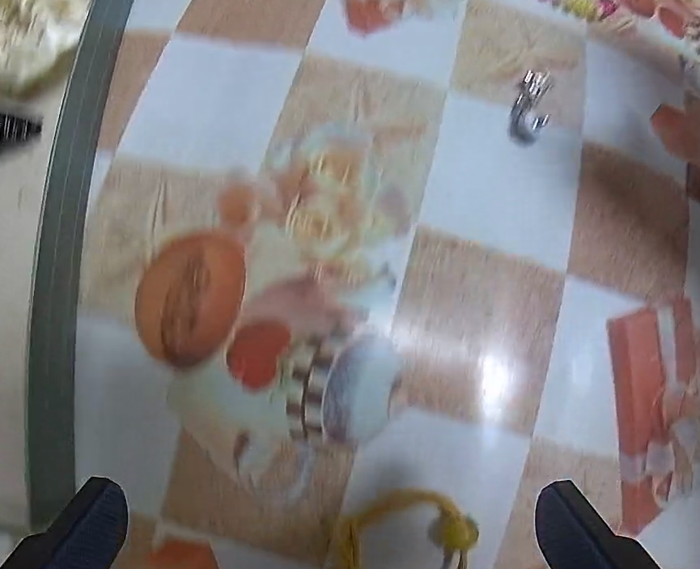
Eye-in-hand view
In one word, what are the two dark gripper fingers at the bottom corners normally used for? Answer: Grasping
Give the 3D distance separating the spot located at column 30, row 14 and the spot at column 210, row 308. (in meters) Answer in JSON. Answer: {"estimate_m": 0.164}
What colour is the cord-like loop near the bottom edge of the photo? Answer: Mustard yellow
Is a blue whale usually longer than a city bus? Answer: Yes, an adult blue whale is usually longer than a city bus.
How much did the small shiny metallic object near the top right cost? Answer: I can't tell its price from the photo.
